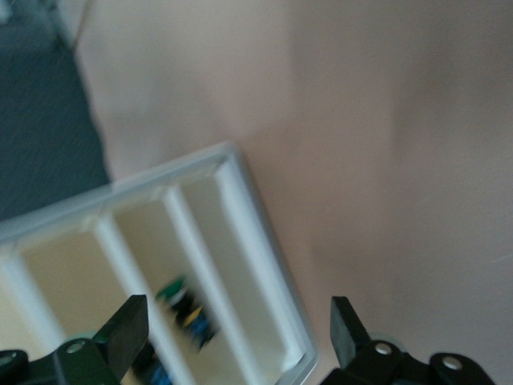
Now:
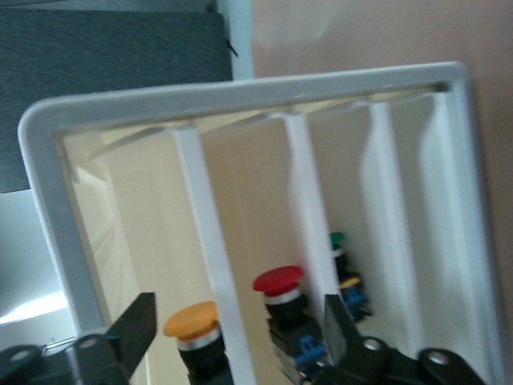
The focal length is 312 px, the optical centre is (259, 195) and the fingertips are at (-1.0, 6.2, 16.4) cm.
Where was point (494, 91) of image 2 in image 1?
[259, 157]
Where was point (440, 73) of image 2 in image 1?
[215, 153]
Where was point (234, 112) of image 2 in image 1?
[52, 228]
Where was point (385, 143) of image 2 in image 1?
[184, 214]
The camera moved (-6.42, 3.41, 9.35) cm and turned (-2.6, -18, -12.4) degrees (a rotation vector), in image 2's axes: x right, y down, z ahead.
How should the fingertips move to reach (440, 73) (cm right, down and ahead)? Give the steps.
Match in image 1: (215, 153)
Lens distortion: small
Corrected for the turn = (215, 153) rotated by (2.6, 18, 12.4) degrees = (325, 140)
Parallax in x = 325 - 440 = -115 px
Pixels from centre = 325 - 259 = 66 px
Depth = (focal length * move right - pixels from centre * move ahead) / parallax = (312 * (-6.42) - 66 * 9.35) / (-115) = (-2003.04 - 617.1) / (-115) = -2620.14 / (-115) = 22.8 cm
Right of the camera: about 13.4 cm
Down from the camera: about -9.1 cm
From the fingertips = (right, down, depth) - fingertips = (13.4, -9.1, 22.8) - (-1.0, 6.2, 16.4) = (14.4, -15.3, 6.4) cm
Is that point where the fingertips would close? no
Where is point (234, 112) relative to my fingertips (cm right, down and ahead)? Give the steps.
Match in image 1: (52, 228)
Lens distortion: small
Corrected for the turn = (52, 228) rotated by (2.6, 18, 12.4) degrees = (171, 181)
Parallax in y = 181 - 112 = 69 px
Pixels from centre = 181 - 195 = -14 px
Depth = (focal length * move down - pixels from centre * move ahead) / parallax = (312 * 3.41 - (-14) * 9.35) / 69 = (1063.92 - (-130.9)) / 69 = 1194.82 / 69 = 17.3 cm
Right of the camera = (x - centre x) * depth / focal length = (234 - 259) * 17.3 / 312 = -1.4 cm
Down from the camera = (y - centre y) * depth / focal length = (112 - 195) * 17.3 / 312 = -4.6 cm
From the fingertips = (right, down, depth) - fingertips = (-1.4, -4.6, 17.3) - (-1.0, 6.2, 16.4) = (-0.4, -10.8, 0.9) cm
Is that point where the fingertips would close? no
